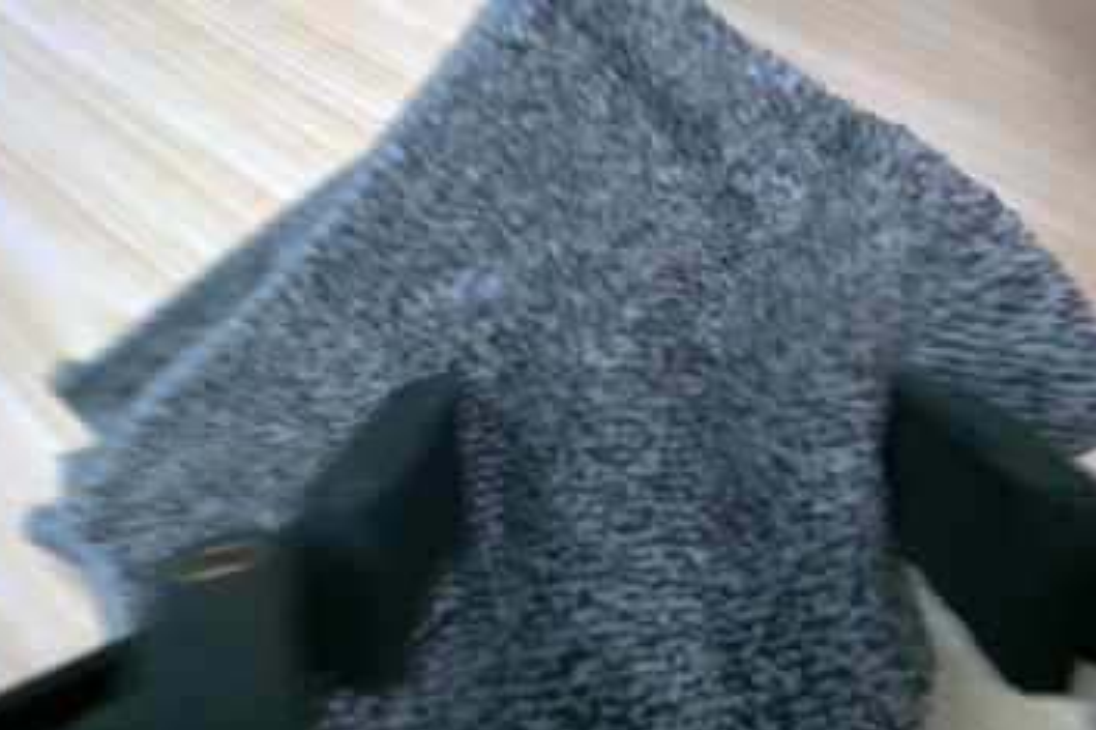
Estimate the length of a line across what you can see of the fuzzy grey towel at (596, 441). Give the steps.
Physical span ≈ 13.3 cm
Endpoints: (283, 218), (925, 676)
Apparent span = √((925 − 283)² + (676 − 218)²) = 789 px
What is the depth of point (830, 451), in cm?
9.2
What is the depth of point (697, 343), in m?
0.11
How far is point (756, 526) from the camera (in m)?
0.09
